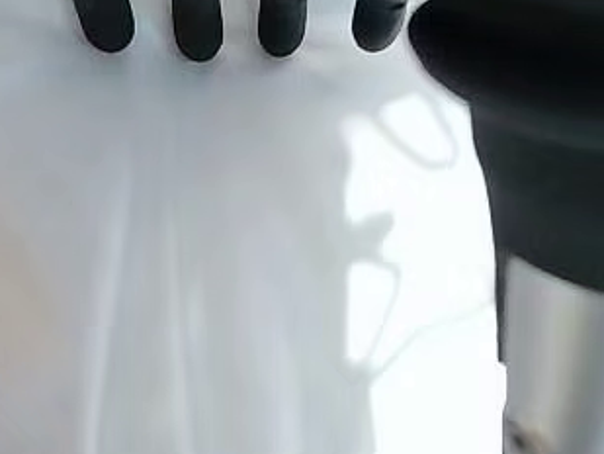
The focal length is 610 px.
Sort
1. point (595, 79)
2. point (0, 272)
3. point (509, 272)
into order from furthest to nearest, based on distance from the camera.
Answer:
1. point (0, 272)
2. point (509, 272)
3. point (595, 79)

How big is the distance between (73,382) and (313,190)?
8.2 cm

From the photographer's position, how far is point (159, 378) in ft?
0.51

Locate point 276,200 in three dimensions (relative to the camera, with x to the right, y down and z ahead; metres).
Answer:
(-0.007, -0.007, 0.170)

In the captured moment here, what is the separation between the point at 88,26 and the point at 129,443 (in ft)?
0.34

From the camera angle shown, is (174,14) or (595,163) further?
(174,14)

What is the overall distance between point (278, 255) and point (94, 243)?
50 millimetres

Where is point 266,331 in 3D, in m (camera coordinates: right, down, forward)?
(-0.010, 0.028, 0.164)

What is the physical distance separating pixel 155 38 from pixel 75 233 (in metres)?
0.06

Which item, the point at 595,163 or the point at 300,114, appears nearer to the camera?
the point at 595,163

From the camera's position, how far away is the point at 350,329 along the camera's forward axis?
17.2 centimetres

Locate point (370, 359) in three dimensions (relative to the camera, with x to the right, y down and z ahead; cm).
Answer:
(1.8, 3.6, 17.3)

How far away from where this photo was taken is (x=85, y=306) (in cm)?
15.0

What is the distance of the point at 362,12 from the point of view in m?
0.16

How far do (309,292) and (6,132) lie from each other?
9.1 centimetres

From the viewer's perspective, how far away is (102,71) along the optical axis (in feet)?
0.52

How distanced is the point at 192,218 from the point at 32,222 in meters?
0.04

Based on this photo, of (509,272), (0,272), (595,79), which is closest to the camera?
(595,79)

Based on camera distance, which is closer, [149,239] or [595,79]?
[595,79]

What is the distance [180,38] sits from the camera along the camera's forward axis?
0.16m

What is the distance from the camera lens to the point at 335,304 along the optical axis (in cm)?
17.2

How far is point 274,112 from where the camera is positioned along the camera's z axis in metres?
0.17

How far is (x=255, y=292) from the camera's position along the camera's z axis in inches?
6.49
